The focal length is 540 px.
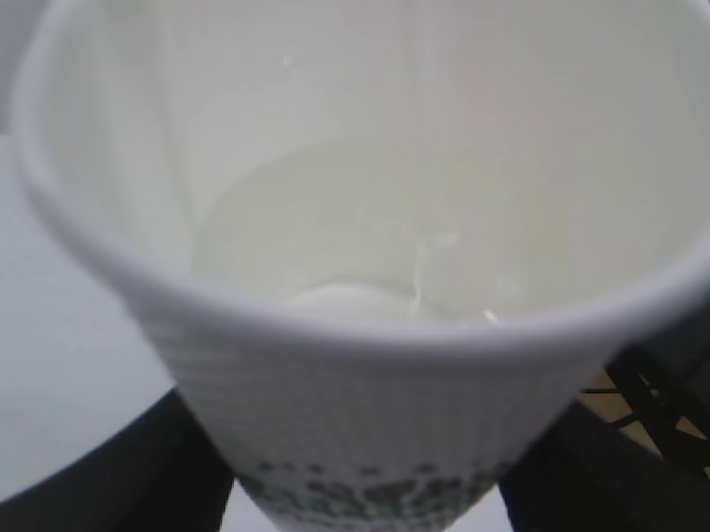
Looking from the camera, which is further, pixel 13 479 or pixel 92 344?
pixel 92 344

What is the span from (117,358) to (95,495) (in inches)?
14.00

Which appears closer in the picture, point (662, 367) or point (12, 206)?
point (662, 367)

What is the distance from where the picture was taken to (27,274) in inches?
18.28

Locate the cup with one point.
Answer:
(366,399)

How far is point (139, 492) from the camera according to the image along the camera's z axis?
0.225 feet

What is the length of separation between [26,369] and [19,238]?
16.6 centimetres

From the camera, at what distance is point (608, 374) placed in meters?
0.382

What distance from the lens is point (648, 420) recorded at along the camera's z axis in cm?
35.5

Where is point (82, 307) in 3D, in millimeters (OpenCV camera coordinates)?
(-214, 47, 431)

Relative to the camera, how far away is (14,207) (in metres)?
0.538

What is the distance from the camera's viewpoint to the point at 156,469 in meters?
0.074

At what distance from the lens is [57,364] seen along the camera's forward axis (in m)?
0.390

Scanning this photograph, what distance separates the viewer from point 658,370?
352 mm

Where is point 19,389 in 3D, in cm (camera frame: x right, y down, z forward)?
(-22.7, 9.6, 37.3)

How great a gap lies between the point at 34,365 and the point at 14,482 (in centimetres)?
9.0

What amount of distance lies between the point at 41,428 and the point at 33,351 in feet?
0.232

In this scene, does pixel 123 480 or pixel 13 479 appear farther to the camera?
pixel 13 479
